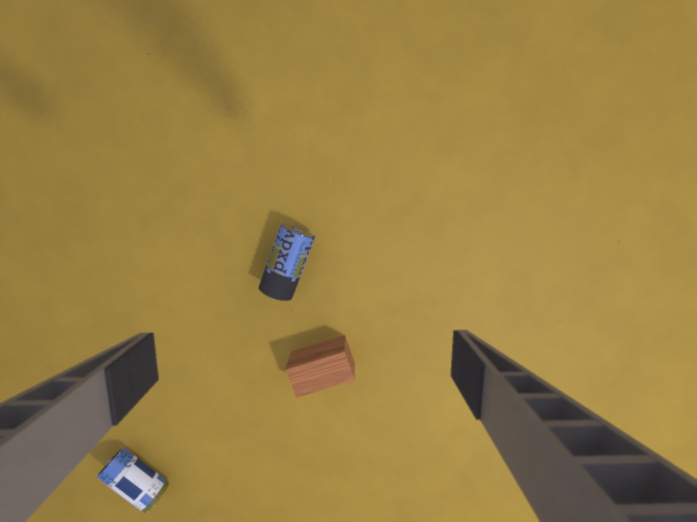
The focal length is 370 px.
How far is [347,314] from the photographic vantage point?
29.2 centimetres

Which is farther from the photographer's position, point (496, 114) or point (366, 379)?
point (366, 379)

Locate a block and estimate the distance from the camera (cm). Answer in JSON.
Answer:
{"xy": [320, 366], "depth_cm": 27.0}

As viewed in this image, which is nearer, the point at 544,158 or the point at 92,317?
the point at 544,158

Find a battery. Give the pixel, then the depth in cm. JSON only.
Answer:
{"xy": [286, 262], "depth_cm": 25.6}

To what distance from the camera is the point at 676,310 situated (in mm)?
290

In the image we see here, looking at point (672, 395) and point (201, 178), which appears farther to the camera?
point (672, 395)

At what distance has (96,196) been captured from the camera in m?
0.272

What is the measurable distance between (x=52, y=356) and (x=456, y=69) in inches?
14.90

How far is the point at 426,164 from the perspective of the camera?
266mm

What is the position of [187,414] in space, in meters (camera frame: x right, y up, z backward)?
(-0.135, -0.129, -0.312)

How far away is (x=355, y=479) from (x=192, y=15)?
0.380 meters

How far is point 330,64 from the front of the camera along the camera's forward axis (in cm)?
25.2

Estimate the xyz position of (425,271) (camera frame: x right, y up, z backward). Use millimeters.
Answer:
(59, -8, -284)

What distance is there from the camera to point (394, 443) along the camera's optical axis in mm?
317

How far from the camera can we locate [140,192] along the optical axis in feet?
0.891

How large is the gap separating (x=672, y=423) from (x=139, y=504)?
0.445 m

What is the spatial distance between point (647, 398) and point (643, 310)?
79mm

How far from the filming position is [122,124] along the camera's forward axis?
0.261 meters
